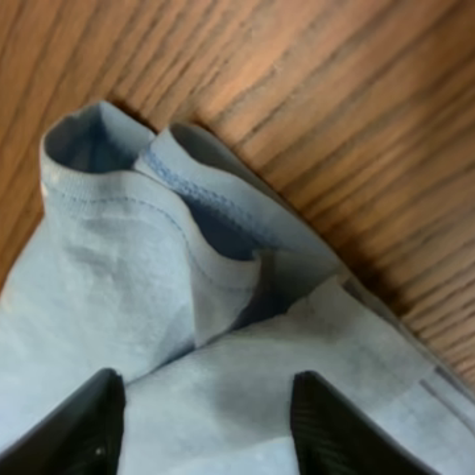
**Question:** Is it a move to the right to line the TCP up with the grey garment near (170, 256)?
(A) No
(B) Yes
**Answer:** A

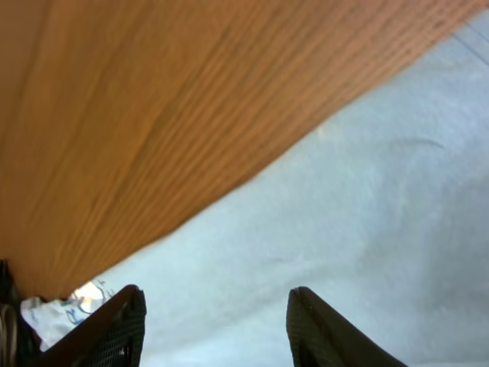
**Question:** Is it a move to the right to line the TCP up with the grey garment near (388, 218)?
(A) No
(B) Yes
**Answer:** B

